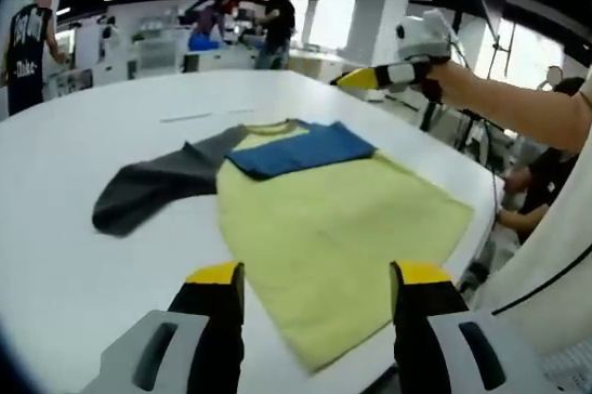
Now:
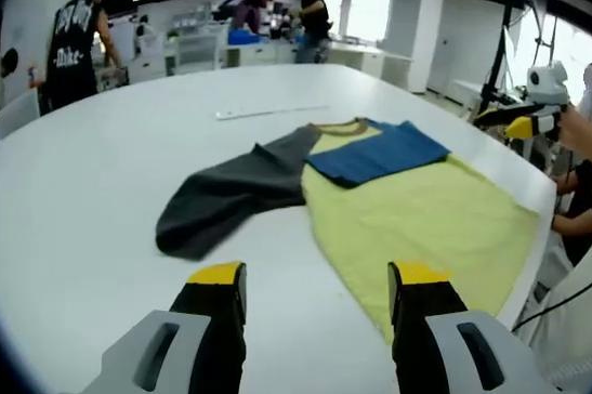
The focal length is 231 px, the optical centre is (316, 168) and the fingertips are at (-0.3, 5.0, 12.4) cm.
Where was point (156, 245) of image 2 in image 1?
[92, 224]
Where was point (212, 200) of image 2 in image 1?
[140, 188]
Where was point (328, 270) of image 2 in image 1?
[226, 251]
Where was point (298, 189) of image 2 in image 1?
[213, 181]
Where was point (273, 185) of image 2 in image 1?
[193, 176]
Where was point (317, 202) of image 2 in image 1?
[227, 192]
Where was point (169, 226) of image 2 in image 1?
[102, 208]
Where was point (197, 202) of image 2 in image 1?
[127, 189]
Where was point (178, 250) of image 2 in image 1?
[109, 228]
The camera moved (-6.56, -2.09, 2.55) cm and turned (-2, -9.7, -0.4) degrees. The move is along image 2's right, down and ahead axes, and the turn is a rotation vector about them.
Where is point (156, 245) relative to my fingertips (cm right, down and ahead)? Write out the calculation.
In image 1: (92, 224)
Lens distortion: too large to triangulate
Depth by eye ≈ 18.0 cm
Right of the camera ≈ -16.0 cm
Down from the camera ≈ 7.6 cm
Offset = (right, down, depth) − fingertips = (-16.0, 7.6, 18.0) − (-0.3, 5.0, 12.4) = (-15.7, 2.6, 5.6) cm
Between the fingers? no
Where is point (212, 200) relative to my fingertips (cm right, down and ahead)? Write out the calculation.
In image 1: (140, 188)
Lens distortion: too large to triangulate
Depth by eye ≈ 23.2 cm
Right of the camera ≈ -11.3 cm
Down from the camera ≈ 3.5 cm
Offset = (right, down, depth) − fingertips = (-11.3, 3.5, 23.2) − (-0.3, 5.0, 12.4) = (-11.0, -1.5, 10.8) cm
Between the fingers? no
